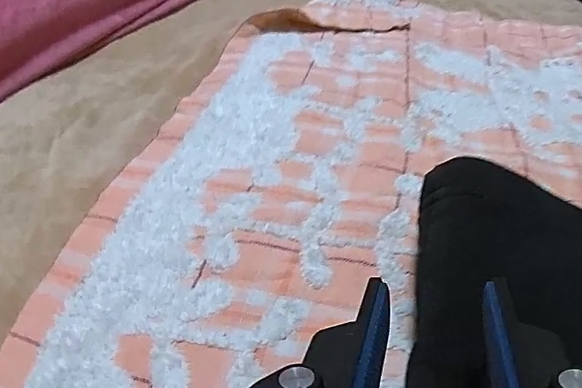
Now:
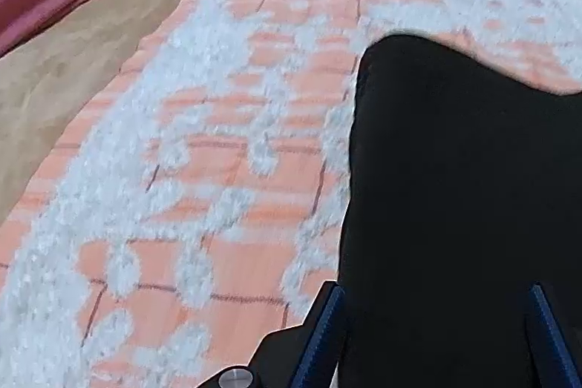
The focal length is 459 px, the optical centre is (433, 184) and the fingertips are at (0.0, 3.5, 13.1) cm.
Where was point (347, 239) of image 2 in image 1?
[414, 376]
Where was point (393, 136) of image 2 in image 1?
[459, 272]
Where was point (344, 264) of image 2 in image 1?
out of view
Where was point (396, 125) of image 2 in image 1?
[467, 262]
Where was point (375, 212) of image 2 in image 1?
[445, 354]
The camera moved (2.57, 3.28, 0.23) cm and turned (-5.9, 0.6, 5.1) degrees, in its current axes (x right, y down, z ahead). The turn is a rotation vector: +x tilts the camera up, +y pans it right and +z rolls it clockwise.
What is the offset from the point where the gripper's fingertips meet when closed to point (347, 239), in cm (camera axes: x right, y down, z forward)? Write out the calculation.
Match in image 1: (414, 376)
Lens distortion: too large to triangulate
Depth by eye ≈ 14.7 cm
Right of the camera = (x - centre x) × depth / focal length = (347 - 433) × 14.7 / 459 = -2.8 cm
Down from the camera = (y - centre y) × depth / focal length = (239 - 184) × 14.7 / 459 = 1.8 cm
Offset = (right, down, depth) - fingertips = (-2.8, 1.8, 14.7) - (0.0, 3.5, 13.1) = (-2.8, -1.7, 1.6) cm
Would the fingertips close on that exact spot? no
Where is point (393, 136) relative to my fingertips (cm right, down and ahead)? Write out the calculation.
Match in image 1: (459, 272)
Lens distortion: small
Corrected for the turn = (459, 272) rotated by (5.9, -0.6, -5.1) degrees = (459, 221)
Shift in y = 221 - 136 = 85 px
Pixels from centre = 221 - 184 = 37 px
Depth = (focal length × move down - pixels from centre × move ahead) / shift = (459 × 3.28 - 37 × 0.23) / 85 = (1505.52 - 8.51) / 85 = 1497.01 / 85 = 17.6 cm
Right of the camera = (x - centre x) × depth / focal length = (393 - 433) × 17.6 / 459 = -1.5 cm
Down from the camera = (y - centre y) × depth / focal length = (136 - 184) × 17.6 / 459 = -1.8 cm
Offset = (right, down, depth) - fingertips = (-1.5, -1.8, 17.6) - (0.0, 3.5, 13.1) = (-1.5, -5.3, 4.5) cm
Would the fingertips close on that exact spot? no
